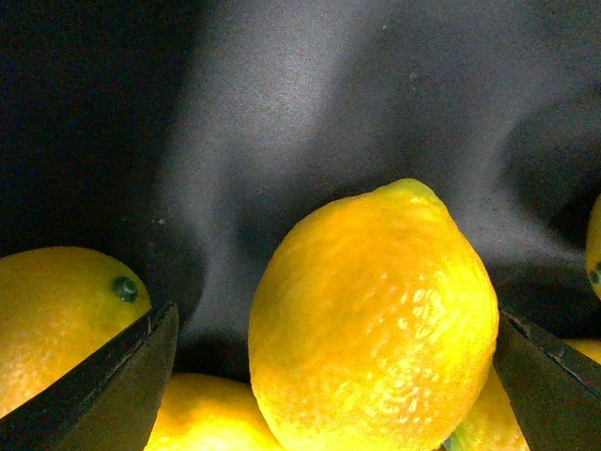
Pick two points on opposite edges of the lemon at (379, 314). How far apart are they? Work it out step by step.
Physical span ≈ 6.1 cm
Opposite edges: (250, 314), (497, 314)
Apparent span = 497 − 250 = 247 px
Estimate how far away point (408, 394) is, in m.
0.08
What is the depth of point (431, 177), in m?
0.12
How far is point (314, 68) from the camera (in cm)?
10.9
